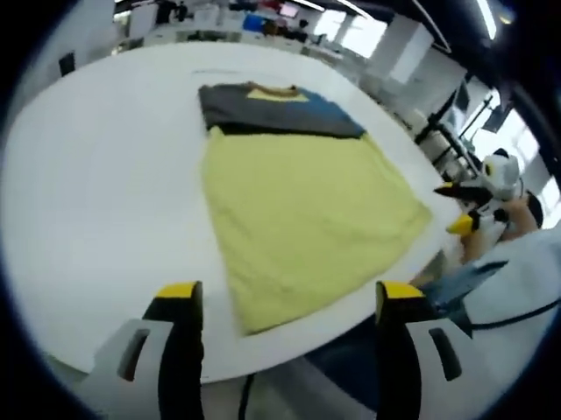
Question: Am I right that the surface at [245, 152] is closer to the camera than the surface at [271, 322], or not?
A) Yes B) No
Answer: B

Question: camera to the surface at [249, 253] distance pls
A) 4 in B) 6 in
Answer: B

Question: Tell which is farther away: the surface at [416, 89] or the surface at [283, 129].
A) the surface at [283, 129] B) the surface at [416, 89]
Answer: B

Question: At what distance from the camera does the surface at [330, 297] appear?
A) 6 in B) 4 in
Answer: A

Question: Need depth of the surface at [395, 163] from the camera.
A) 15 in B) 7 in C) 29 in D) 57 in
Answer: A

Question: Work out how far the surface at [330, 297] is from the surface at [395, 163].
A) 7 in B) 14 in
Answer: B

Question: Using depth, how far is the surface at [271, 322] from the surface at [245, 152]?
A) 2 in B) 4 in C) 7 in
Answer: C

